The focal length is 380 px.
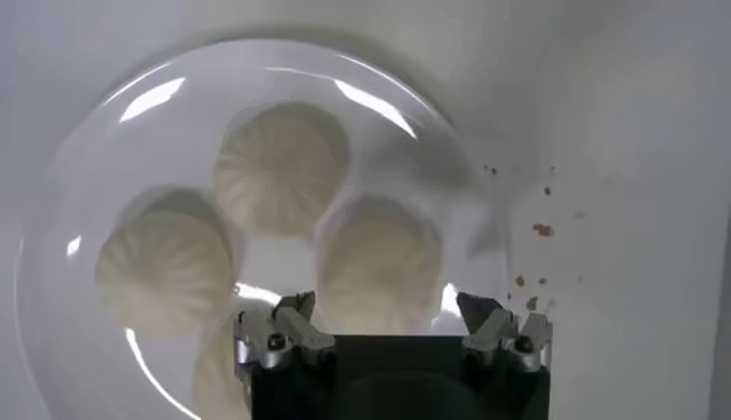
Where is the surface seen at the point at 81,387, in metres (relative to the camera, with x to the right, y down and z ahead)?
(-0.193, 0.118, 0.248)

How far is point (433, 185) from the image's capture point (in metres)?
0.255

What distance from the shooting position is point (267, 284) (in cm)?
26.1

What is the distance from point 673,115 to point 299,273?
0.303 m

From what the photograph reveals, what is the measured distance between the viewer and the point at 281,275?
0.856 feet

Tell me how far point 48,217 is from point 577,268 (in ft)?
1.192

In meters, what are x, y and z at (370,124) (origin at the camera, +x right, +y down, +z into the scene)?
(0.001, -0.058, 0.251)

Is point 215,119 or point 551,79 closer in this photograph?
point 215,119

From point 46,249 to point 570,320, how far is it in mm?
364

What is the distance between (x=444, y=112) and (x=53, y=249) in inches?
10.89

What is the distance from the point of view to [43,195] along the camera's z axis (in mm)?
231

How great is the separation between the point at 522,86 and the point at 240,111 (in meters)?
0.201

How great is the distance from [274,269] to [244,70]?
134mm

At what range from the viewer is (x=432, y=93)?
0.884ft

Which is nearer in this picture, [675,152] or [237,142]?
[237,142]

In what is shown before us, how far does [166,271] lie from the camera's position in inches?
9.98

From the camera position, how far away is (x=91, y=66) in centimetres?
25.5

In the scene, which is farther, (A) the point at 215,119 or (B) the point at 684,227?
(B) the point at 684,227

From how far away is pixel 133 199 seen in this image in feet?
0.811

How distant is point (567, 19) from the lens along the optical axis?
0.901 feet

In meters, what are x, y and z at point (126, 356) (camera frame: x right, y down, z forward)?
(-0.167, 0.099, 0.254)
